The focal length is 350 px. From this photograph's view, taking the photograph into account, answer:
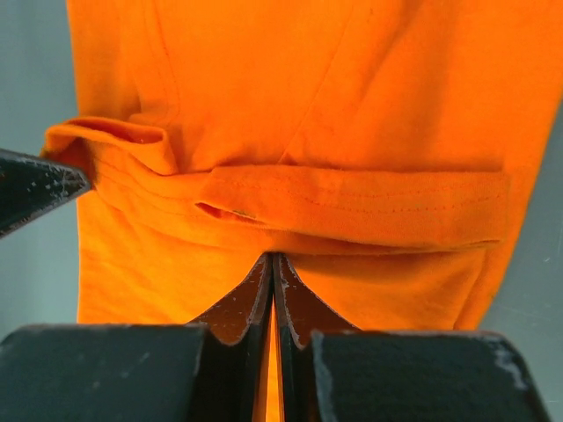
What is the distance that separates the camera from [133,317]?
0.22 meters

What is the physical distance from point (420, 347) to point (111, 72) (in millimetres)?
202

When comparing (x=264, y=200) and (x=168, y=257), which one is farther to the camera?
(x=168, y=257)

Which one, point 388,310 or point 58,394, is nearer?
point 58,394

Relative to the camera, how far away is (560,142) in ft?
0.37

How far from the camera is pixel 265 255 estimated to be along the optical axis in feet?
0.46

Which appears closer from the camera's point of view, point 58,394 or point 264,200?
point 58,394

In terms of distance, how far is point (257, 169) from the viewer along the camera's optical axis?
13.8 centimetres

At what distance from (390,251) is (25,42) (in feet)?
0.82

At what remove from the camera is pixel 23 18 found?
0.21 m

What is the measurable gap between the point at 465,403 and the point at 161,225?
152 mm

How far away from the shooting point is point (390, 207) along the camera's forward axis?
0.406 ft

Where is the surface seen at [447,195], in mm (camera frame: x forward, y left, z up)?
(120, -58, 6)

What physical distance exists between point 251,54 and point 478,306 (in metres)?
0.14

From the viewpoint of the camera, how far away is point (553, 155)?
0.12 meters

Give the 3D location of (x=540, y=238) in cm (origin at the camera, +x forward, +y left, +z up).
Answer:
(12.3, -9.3, -0.9)

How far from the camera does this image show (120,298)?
8.65 inches

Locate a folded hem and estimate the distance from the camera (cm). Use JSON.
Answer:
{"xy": [352, 207], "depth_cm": 12.7}
